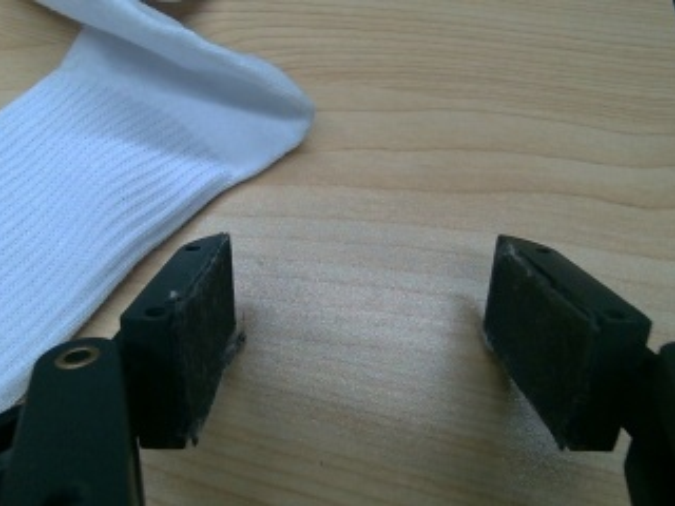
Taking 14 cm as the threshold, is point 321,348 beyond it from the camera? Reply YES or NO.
NO

